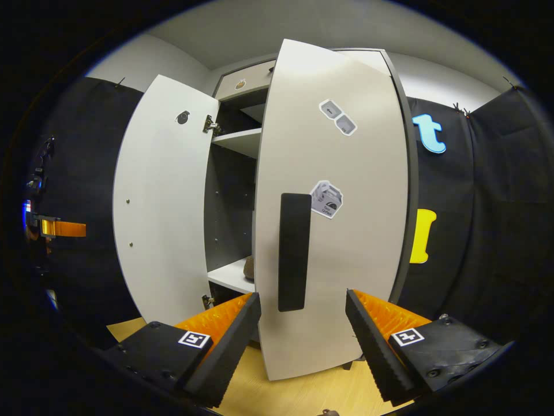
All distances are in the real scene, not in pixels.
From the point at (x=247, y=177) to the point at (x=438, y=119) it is 1128 mm.
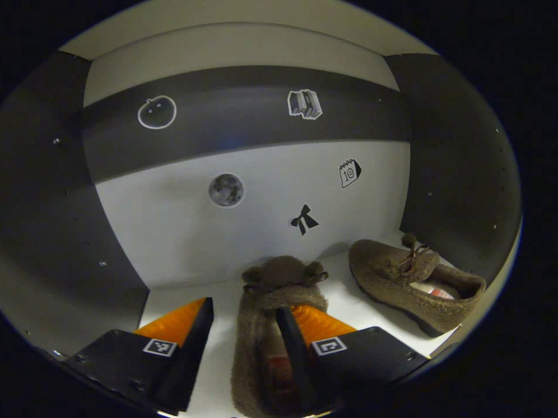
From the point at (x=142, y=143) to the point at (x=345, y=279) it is 339 mm.
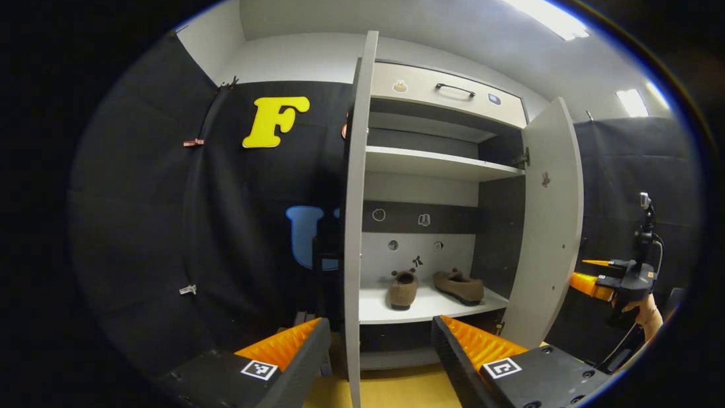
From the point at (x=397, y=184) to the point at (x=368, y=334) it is 612 mm.
